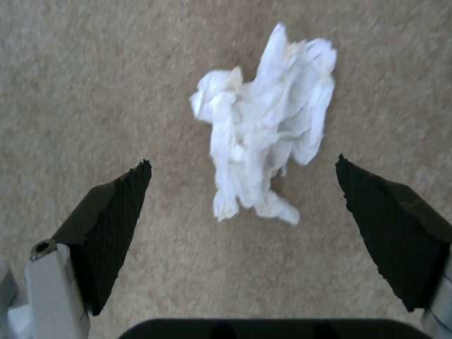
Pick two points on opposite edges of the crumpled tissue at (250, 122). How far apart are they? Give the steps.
Actual size ≈ 8.3 cm
Opposite edges: (191, 108), (321, 139)
Size in pixels = √((321 − 191)² + (139 − 108)²) = 134 px
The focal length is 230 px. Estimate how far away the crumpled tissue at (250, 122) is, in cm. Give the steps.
Depth = focal length × actual size / size in pixels = 230 × 8.3 / 134 = 14.2 cm
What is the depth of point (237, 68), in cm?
14.1
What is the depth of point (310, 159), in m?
0.144
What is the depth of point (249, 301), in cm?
17.3
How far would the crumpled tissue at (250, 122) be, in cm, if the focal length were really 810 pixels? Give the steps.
Depth = focal length × actual size / size in pixels = 810 × 8.3 / 134 = 50.2 cm
